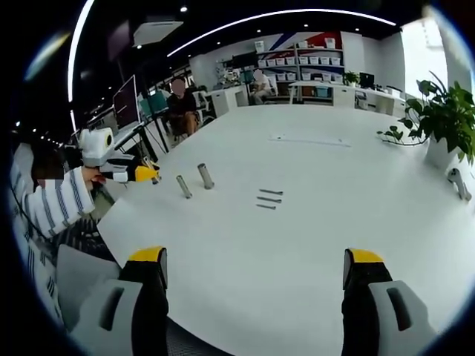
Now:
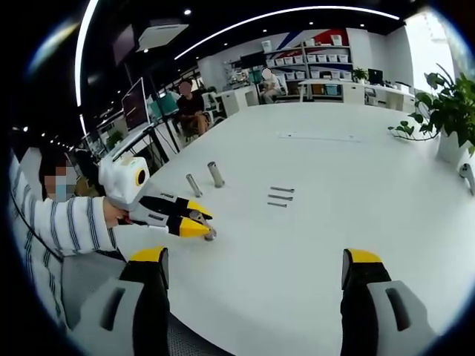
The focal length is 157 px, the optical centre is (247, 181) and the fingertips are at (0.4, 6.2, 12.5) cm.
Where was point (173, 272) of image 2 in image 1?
[167, 273]
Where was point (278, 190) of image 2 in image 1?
[267, 192]
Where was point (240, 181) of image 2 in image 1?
[229, 182]
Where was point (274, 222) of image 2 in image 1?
[263, 223]
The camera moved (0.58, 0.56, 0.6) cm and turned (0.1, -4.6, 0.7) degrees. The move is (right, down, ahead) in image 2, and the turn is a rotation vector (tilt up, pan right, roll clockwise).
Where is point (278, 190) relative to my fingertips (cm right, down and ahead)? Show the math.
In image 1: (267, 192)
Lens distortion: small
Without the rotation = (267, 192) rotated by (-0.1, 4.6, -0.7) degrees = (280, 192)
Parallax in x = 280 - 278 = 2 px, too small to triangulate
Depth ≈ 32.4 cm
Right of the camera ≈ 6.5 cm
Down from the camera ≈ 2.0 cm
Offset = (right, down, depth) - fingertips = (6.5, 2.0, 32.4) - (0.4, 6.2, 12.5) = (6.1, -4.2, 19.9) cm
Between the fingers? no
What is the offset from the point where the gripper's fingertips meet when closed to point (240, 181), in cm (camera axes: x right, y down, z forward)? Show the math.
In image 1: (229, 182)
Lens distortion: small
Without the rotation = (229, 182) rotated by (-0.1, 4.6, -0.7) degrees = (242, 182)
Parallax in x = 242 - 240 = 2 px, too small to triangulate
Depth ≈ 38.2 cm
Right of the camera = (x - centre x) × depth / focal length = (240 - 247) × 38.2 / 157 = -1.7 cm
Down from the camera = (y - centre y) × depth / focal length = (181 - 181) × 38.2 / 157 = 0.0 cm
Offset = (right, down, depth) - fingertips = (-1.7, 0.0, 38.2) - (0.4, 6.2, 12.5) = (-2.1, -6.2, 25.7) cm
Between the fingers? no
